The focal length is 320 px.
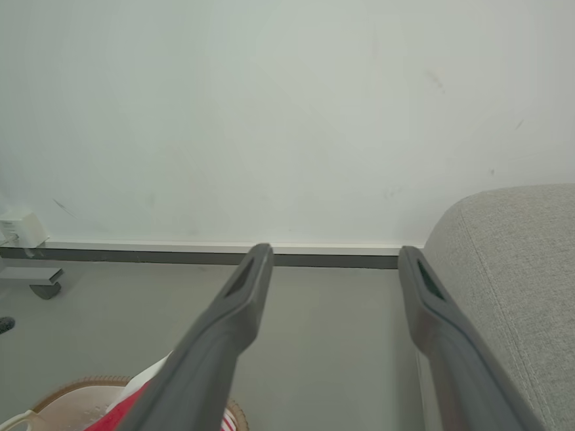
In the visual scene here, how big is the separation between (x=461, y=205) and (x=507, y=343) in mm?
211

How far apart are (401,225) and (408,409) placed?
0.369 m

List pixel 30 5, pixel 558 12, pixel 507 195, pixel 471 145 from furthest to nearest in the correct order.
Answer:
1. pixel 30 5
2. pixel 471 145
3. pixel 558 12
4. pixel 507 195

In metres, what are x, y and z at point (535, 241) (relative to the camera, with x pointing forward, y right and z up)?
(0.263, 0.229, -0.023)

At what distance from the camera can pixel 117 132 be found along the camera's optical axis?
2.455ft

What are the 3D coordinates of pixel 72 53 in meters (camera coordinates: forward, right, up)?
(0.681, -0.408, 0.310)

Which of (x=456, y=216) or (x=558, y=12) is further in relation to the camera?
(x=558, y=12)

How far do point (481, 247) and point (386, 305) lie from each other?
0.403m

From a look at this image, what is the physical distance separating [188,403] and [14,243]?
1.130m

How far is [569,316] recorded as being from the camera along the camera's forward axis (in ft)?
0.637

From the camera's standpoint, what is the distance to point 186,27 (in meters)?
0.601

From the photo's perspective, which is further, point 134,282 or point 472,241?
point 134,282

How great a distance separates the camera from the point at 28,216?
0.928 m

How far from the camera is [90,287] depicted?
88.3 cm

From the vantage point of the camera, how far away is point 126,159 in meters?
0.779

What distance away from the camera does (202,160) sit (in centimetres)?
73.1

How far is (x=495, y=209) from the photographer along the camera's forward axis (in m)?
0.330

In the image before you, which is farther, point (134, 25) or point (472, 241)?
point (134, 25)

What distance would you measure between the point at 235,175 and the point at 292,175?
0.413 ft

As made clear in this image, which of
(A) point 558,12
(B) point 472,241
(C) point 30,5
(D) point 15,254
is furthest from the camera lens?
(D) point 15,254

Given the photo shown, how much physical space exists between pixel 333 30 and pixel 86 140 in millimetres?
585

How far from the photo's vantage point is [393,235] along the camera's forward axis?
0.711 metres

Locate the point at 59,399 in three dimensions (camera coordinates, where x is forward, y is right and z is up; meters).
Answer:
(0.441, -0.299, -0.242)
